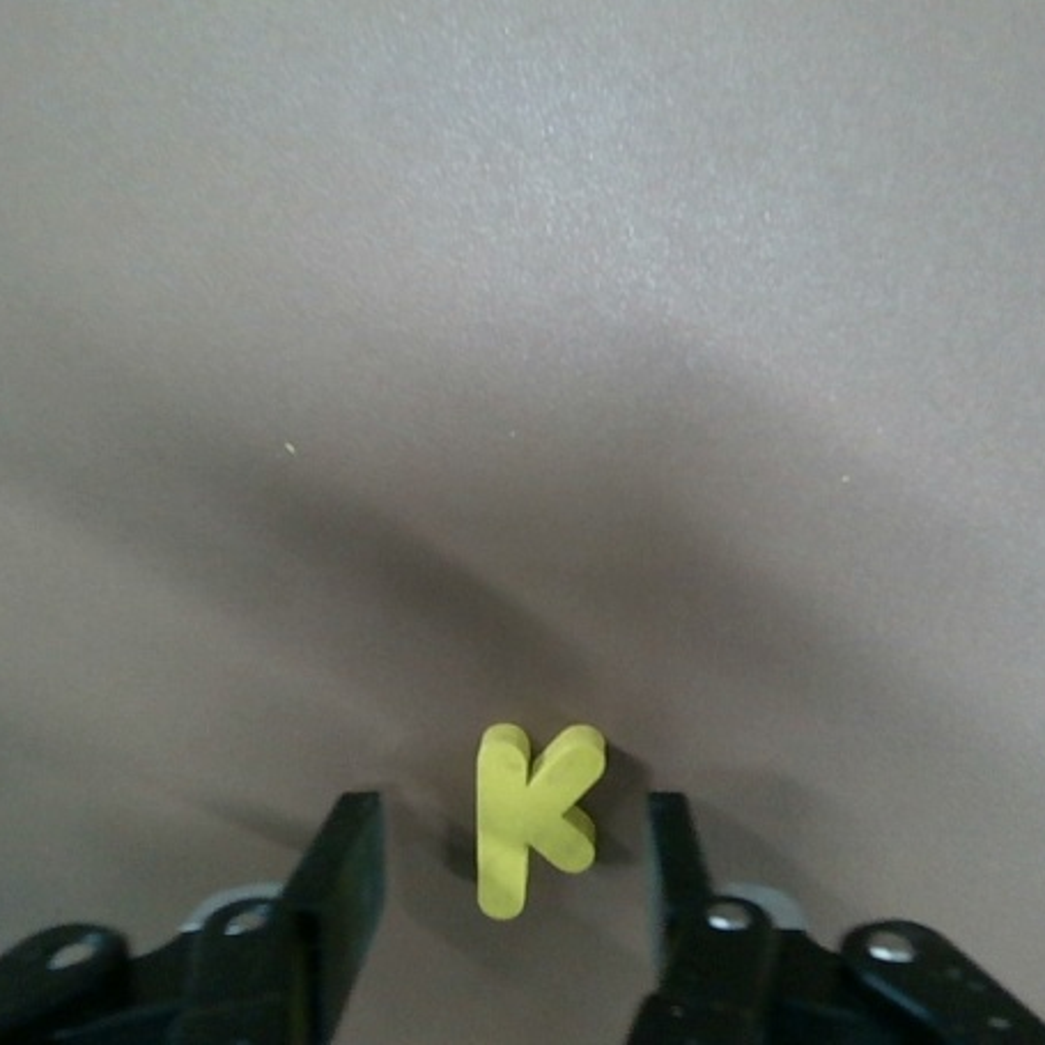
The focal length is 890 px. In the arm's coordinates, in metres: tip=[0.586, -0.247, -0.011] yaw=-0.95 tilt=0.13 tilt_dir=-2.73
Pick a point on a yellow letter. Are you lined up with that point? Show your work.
Yellow letter: at (527, 809)
Where the gripper would land: (511, 840)
Gap right in the picture ~ 0.004 m
Gap up in the picture ~ 0.011 m
Picture right, in the arm's axes = (cos(yaw), sin(yaw)) = (cos(-0.95), sin(-0.95)) = (0.582, -0.813)
Picture up, in the arm's axes = (-sin(yaw), cos(yaw)) = (0.813, 0.582)
Move = gap right * picture right + gap up * picture up = 0.004 * (0.582, -0.813) + 0.011 * (0.813, 0.582) = (0.011, 0.003) m
Goal = tip + move = (0.586, -0.247) + (0.011, 0.003) = (0.597, -0.244) m
Length of the move = sqrt(0.011**2 + 0.003**2) = 0.011 m
Lined up (within 0.02 m)? 0.011 < 0.02, so yes
